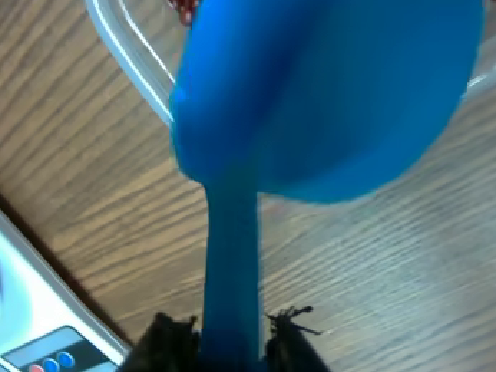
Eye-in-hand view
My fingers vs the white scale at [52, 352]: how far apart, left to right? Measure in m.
0.119 left
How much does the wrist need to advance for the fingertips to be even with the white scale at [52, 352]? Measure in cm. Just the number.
15.2
